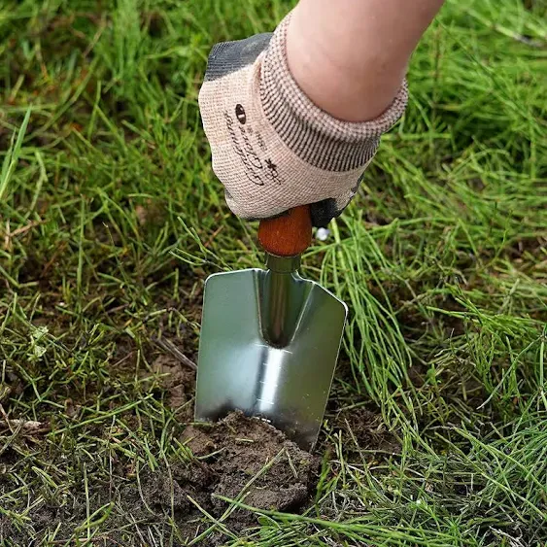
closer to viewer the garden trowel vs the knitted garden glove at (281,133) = knitted garden glove
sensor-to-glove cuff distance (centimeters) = 71.9
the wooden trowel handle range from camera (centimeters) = 82.1
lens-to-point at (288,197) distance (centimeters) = 77.5
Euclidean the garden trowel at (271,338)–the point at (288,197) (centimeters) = 15.0
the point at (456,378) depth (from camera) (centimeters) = 91.7
